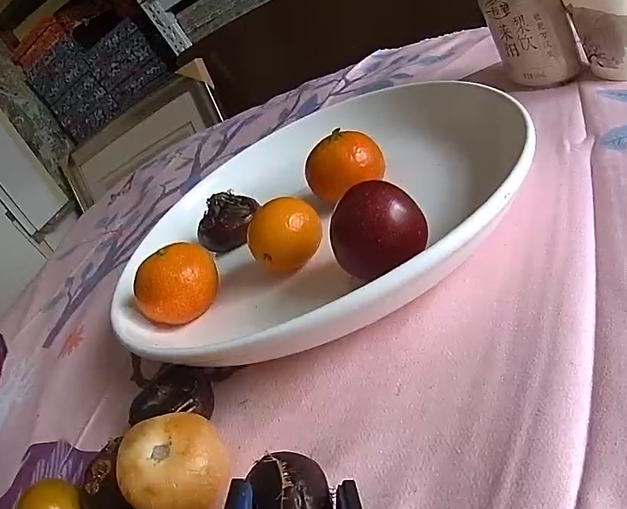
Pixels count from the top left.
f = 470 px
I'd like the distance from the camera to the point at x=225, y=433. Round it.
19 cm
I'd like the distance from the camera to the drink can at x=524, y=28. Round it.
29 cm
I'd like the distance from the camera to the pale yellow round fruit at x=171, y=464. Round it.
15 cm
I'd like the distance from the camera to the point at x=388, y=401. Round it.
16 cm
